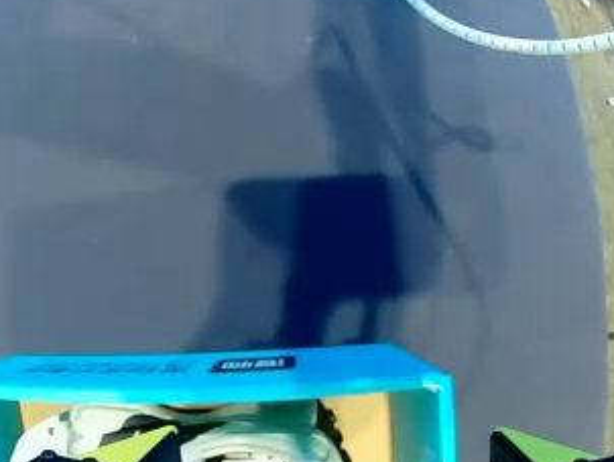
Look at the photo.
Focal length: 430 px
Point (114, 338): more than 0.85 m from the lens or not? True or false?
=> false
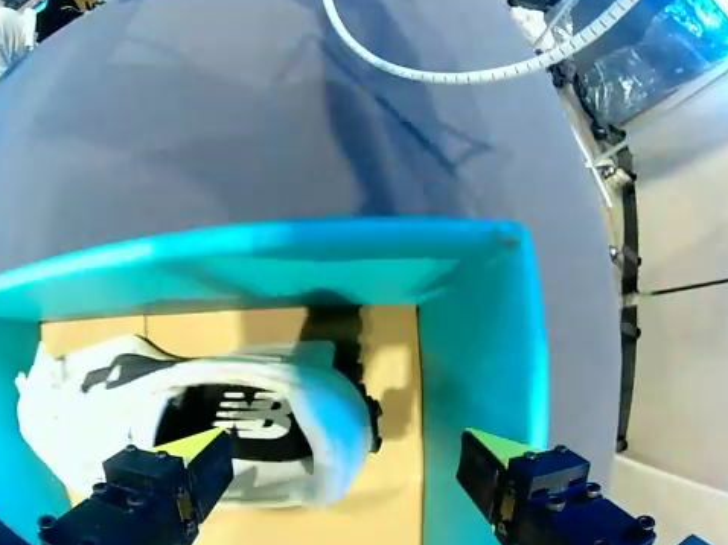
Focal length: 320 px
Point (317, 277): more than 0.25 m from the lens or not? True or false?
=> false
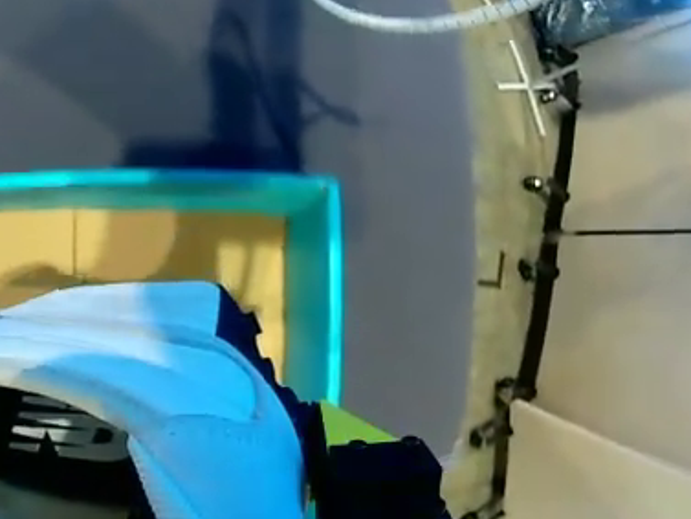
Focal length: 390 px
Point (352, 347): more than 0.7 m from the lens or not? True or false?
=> false
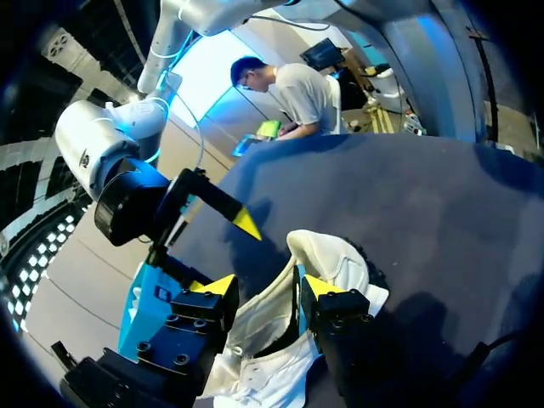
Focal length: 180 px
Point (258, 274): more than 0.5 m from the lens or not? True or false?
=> false
